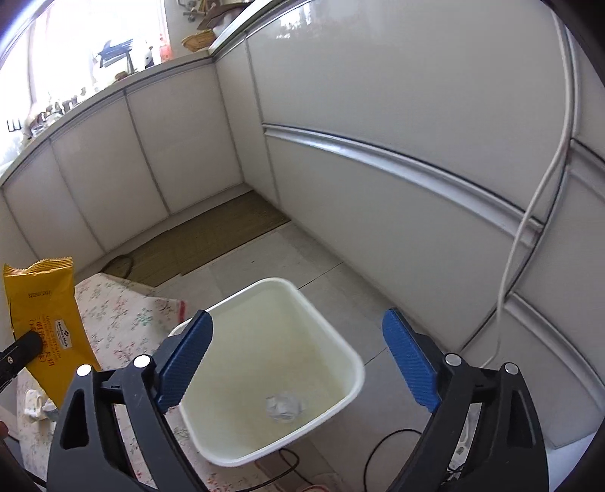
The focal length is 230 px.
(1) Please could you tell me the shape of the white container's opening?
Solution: It is roughly rectangular with rounded corners.
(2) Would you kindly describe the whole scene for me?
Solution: The view shows a kitchen with pale cabinets, a tiled floor and a brown mat, with bright light coming in through a window. In front are dark gripper fingers with blue pads, a white container with something crumpled inside, and a floral cloth. A yellow packet is held up at the left by another black gripper.
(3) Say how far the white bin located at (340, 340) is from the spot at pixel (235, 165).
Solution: Approx. 39.7 in.
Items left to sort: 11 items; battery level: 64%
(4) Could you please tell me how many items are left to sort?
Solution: 11 items
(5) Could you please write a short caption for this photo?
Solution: A robot gripper reaches toward a white bin in a kitchen.
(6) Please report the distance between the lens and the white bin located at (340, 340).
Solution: Approx. 10.4 in.
